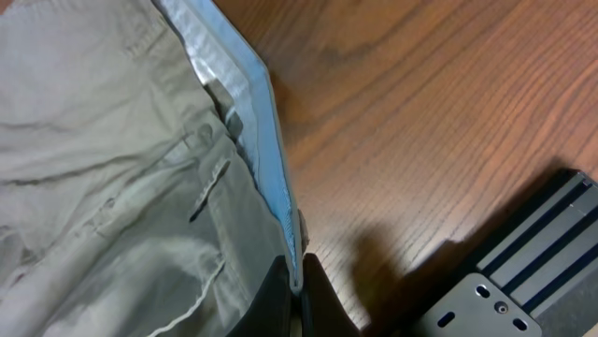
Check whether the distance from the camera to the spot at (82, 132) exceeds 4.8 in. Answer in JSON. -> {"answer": true}
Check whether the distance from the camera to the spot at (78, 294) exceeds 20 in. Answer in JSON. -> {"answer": false}
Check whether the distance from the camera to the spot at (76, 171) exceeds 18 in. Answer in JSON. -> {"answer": false}
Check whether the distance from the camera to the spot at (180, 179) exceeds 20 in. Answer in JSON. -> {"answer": false}
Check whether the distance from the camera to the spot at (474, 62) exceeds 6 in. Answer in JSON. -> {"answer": true}
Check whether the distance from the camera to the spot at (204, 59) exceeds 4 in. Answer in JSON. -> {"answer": true}
